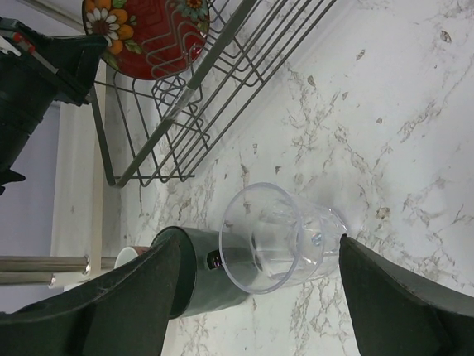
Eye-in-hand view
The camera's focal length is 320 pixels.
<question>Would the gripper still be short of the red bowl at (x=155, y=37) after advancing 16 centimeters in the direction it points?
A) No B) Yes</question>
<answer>B) Yes</answer>
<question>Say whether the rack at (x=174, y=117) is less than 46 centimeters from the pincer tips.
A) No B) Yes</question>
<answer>B) Yes</answer>
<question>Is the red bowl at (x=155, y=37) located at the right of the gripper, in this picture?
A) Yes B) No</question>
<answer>B) No</answer>
